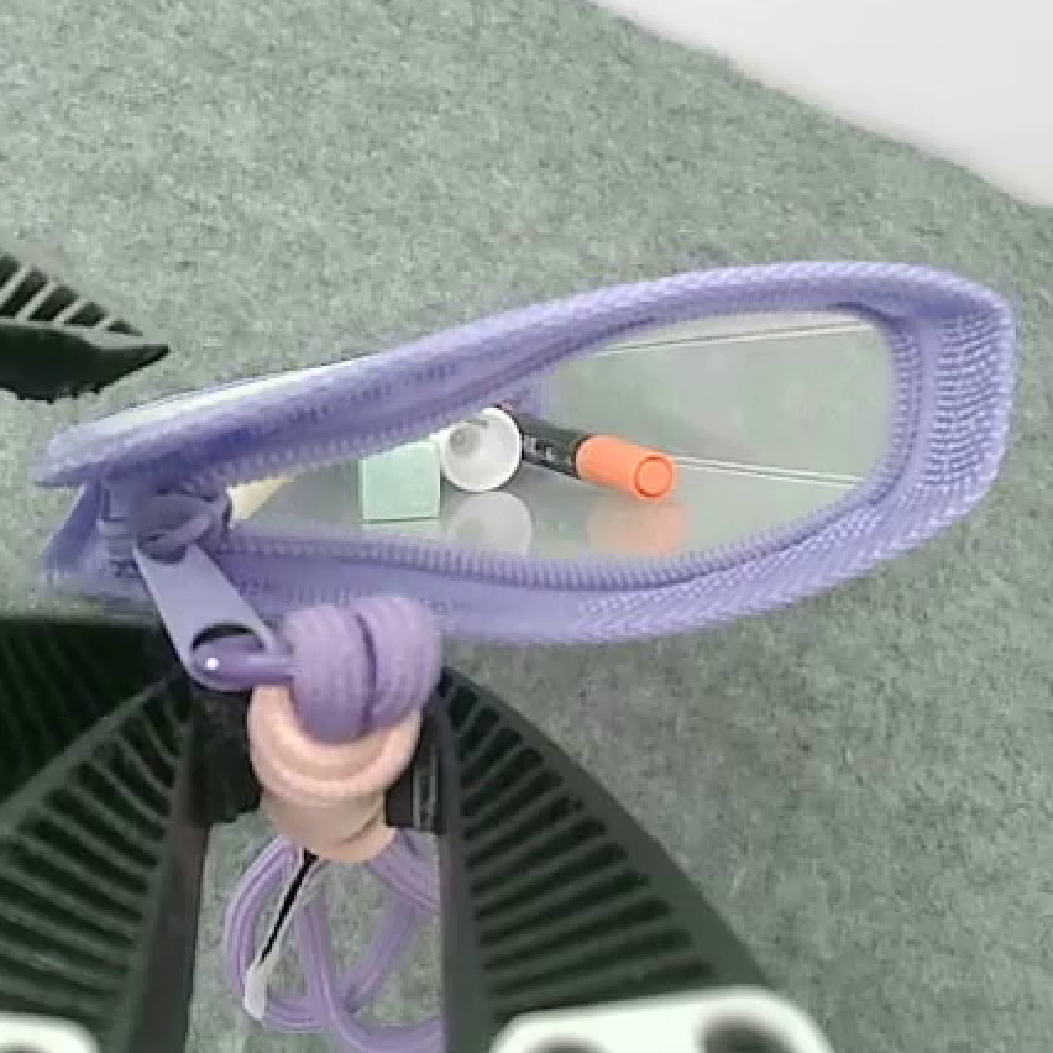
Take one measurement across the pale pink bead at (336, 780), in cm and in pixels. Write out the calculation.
Physical size ≈ 1.5 cm
Endpoints: (254, 764), (387, 790)
Size in the image = √((387 - 254)² + (790 - 764)²) = 136 px
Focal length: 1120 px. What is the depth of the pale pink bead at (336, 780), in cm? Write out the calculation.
Depth = focal length · physical size / size in the image = 1120 · 1.5 / 136 = 12.4 cm
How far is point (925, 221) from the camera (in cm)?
40.2
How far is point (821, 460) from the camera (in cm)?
36.1
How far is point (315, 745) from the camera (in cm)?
11.7
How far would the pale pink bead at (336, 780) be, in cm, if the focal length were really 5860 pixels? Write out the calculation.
Depth = focal length · physical size / size in the image = 5860 · 1.5 / 136 = 64.6 cm
